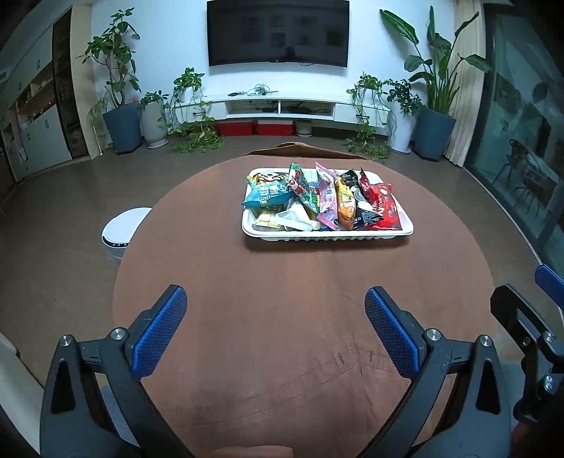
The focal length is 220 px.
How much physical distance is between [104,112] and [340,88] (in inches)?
96.30

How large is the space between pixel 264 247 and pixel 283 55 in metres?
1.994

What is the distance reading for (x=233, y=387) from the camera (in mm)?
169

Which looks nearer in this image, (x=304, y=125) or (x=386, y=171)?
(x=386, y=171)

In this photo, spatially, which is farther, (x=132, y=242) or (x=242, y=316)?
(x=132, y=242)

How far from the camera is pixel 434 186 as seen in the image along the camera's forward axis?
1.415m

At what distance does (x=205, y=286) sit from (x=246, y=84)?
2042 mm

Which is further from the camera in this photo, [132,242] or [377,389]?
[132,242]

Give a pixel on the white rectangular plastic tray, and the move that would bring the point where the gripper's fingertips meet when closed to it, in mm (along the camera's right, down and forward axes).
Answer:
(327, 237), offset (73, -18, 173)

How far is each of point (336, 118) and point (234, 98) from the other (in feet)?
2.937

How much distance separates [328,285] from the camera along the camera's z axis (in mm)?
261

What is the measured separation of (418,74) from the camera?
138.6 cm

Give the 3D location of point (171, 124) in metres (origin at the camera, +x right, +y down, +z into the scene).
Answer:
(-0.965, -0.941, 1.711)

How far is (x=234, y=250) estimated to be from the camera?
305mm

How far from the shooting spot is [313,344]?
205 millimetres

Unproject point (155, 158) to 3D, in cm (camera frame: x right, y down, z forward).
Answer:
(-106.0, -60.1, 165.1)

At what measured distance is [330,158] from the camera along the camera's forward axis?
540 millimetres

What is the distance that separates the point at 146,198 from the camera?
121.7 centimetres
